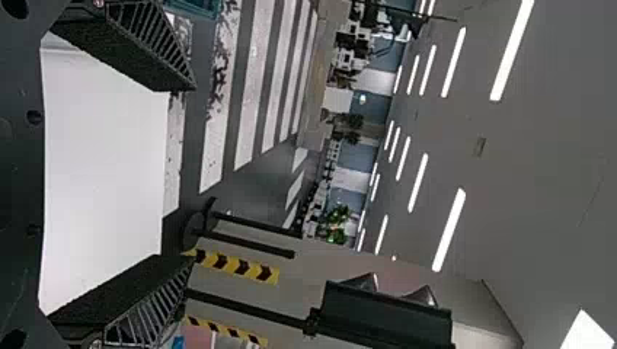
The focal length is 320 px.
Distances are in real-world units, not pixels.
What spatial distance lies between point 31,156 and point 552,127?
3261 mm

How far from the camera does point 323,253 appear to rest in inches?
121.30

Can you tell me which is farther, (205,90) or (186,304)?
(186,304)

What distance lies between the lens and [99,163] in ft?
1.614

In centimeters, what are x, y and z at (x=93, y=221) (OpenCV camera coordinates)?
(-34.8, 7.9, 50.7)

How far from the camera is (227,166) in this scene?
3.156 metres

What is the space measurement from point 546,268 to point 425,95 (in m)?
6.185

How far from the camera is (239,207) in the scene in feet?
12.555

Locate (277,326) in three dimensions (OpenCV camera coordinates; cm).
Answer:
(-26.4, 129.2, 264.0)

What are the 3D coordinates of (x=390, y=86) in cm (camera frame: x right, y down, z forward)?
(374.8, -396.3, 1440.1)

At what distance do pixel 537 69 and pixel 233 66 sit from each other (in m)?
2.855

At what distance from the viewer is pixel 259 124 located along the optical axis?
12.606 ft

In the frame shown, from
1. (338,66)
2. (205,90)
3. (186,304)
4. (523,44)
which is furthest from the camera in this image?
(338,66)

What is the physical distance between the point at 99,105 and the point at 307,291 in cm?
231.9

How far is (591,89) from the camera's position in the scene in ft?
7.349

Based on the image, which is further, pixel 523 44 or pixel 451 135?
pixel 451 135

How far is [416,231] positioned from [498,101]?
2846 millimetres

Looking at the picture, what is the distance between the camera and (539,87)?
9.443 ft

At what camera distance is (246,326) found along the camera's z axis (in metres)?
2.683

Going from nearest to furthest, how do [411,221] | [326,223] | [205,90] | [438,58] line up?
[205,90] < [411,221] < [438,58] < [326,223]

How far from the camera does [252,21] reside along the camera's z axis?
290.7 cm

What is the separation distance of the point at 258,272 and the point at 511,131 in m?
2.845

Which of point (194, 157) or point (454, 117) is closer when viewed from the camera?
point (194, 157)
